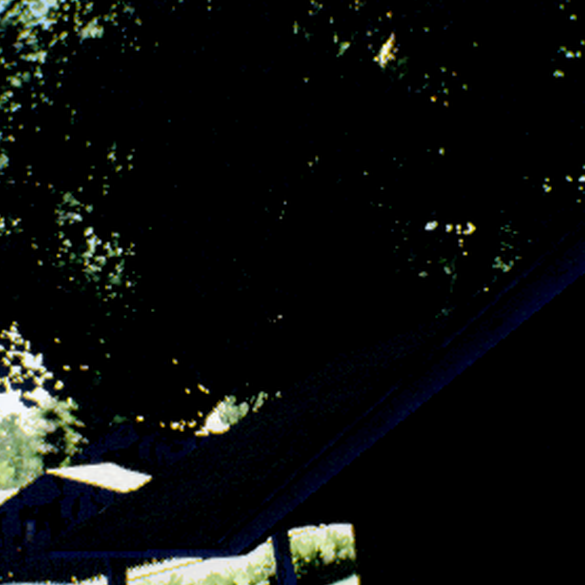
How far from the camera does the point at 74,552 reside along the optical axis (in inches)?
313

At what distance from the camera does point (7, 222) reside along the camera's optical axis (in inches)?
710

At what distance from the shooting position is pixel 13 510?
163 ft

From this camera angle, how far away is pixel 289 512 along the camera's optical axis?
4.67 m

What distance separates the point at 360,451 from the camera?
4.12 meters

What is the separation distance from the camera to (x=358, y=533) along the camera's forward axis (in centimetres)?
2061

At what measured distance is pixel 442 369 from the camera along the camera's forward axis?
3624 mm

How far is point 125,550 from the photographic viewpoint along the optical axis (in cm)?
679

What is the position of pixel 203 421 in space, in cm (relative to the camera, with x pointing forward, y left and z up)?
(1836, 247, -346)

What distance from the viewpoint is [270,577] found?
955 inches
